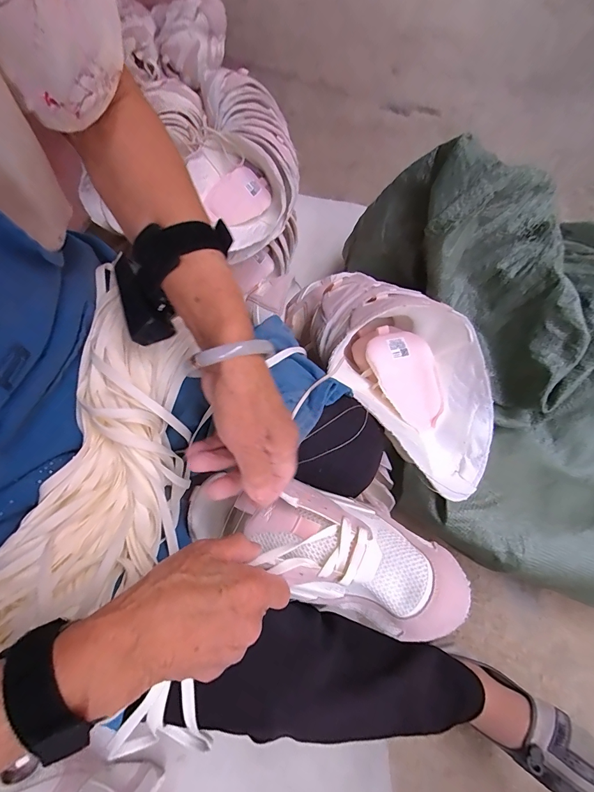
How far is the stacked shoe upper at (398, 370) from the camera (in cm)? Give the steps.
Edges: (308, 285), (483, 475)
True size ~ 29.4 cm
Size in the image = sqrt((483 - 308)**2 + (475 - 285)**2) = 258 px
Focal length ~ 360 px
Depth = focal length * true size / size in the image = 360 * 29.4 / 258 = 41.0 cm
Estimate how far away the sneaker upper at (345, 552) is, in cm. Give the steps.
Edges: (190, 497), (470, 608)
True size ~ 26.5 cm
Size in the image = sqrt((470 - 190)**2 + (608 - 497)**2) = 301 px
Depth = focal length * true size / size in the image = 360 * 26.5 / 301 = 31.7 cm
